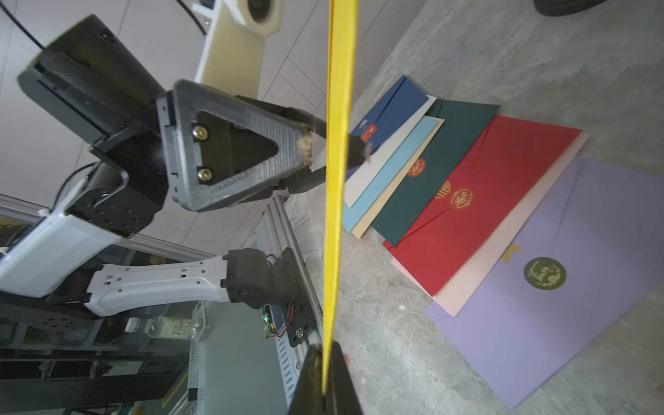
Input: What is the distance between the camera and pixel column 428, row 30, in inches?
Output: about 18.3 in
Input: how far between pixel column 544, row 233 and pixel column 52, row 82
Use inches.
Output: about 17.1 in
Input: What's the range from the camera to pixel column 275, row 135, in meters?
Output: about 0.131 m
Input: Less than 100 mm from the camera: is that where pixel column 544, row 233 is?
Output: no
